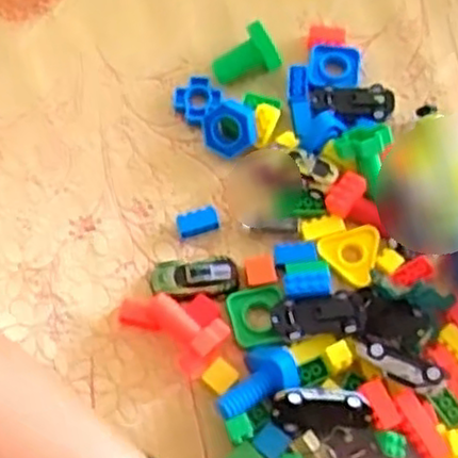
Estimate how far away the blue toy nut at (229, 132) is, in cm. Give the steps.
Opposite edges: (229, 99), (229, 159)
Physical span ≈ 4.8 cm
Apparent span = 159 - 99 = 60 px
Focal length ≈ 760 px
Distance = focal length × physical span / apparent span = 760 × 4.8 / 60 = 60.8 cm
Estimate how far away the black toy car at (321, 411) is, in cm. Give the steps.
Opposite edges: (271, 412), (372, 408)
Physical span ≈ 6.7 cm
Apparent span = √((372 - 271)² + (412 - 408)²) = 101 px
Distance = focal length × physical span / apparent span = 760 × 6.7 / 101 = 50.4 cm
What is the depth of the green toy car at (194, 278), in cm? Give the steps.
Opposite edges: (149, 282), (239, 275)
Physical span ≈ 6.8 cm
Apparent span = √((239 - 149)² + (282 - 275)²) = 90 px
Distance = focal length × physical span / apparent span = 760 × 6.8 / 90 = 57.4 cm
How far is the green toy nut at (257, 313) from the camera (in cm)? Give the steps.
Opposite edges: (254, 288), (254, 348)
Physical span ≈ 4.4 cm
Apparent span = 348 - 288 = 60 px
Distance = focal length × physical span / apparent span = 760 × 4.4 / 60 = 55.7 cm
